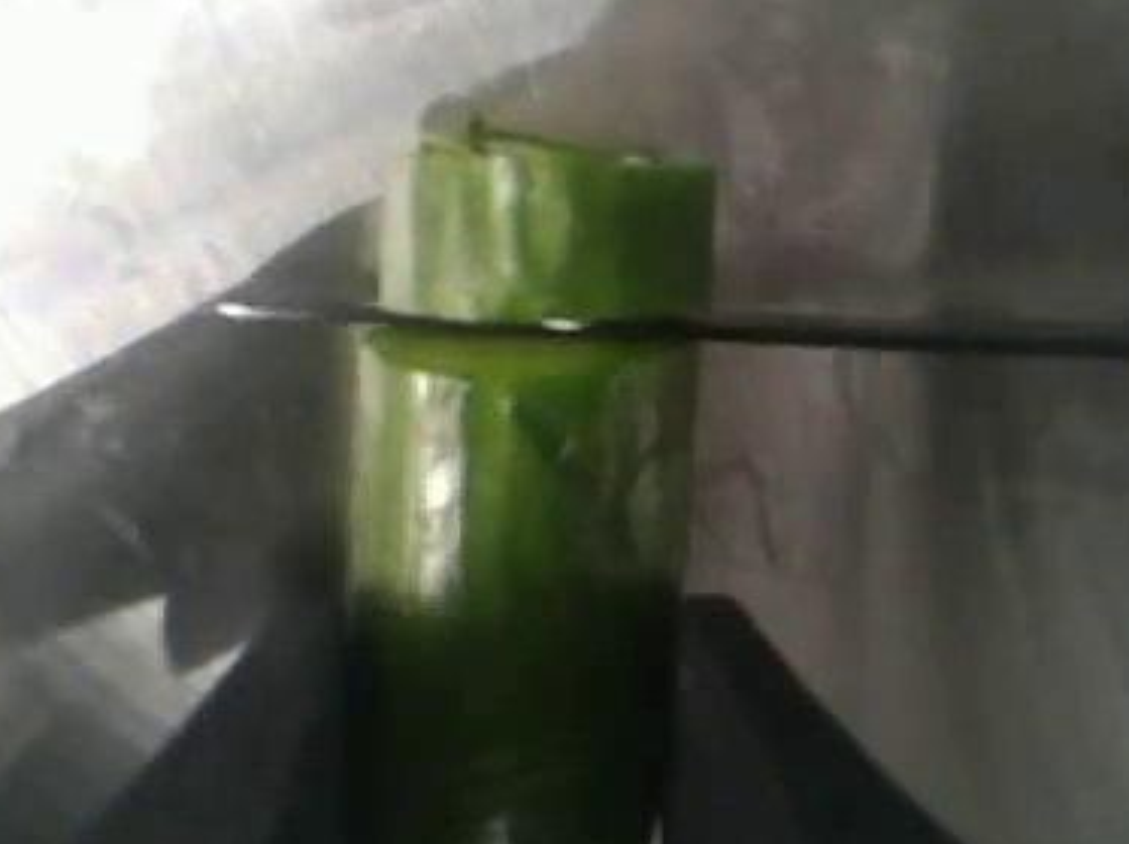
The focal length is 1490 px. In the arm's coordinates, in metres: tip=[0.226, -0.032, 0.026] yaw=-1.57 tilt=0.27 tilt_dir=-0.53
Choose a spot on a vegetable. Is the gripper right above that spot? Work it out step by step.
Vegetable: at (522, 651)
Spot straight below the gripper: (509, 704)
Offset right in the picture ~ -0.002 m
Offset up in the picture ~ 0.011 m
Picture right, in the arm's axes = (cos(yaw), sin(yaw)) = (cos(-1.57), sin(-1.57)) = (0.001, -1.000)
Picture up, in the arm's axes = (-sin(yaw), cos(yaw)) = (1.000, 0.001)
Move = offset right * picture right + offset up * picture up = -0.002 * (0.001, -1.000) + 0.011 * (1.000, 0.001) = (0.011, 0.002) m
New position = tip + move = (0.226, -0.032) + (0.011, 0.002) = (0.237, -0.030) m
Distance to move = sqrt(0.011**2 + 0.002**2) = 0.011 m
Lined up (within 0.02 m)? 0.011 < 0.02, so yes
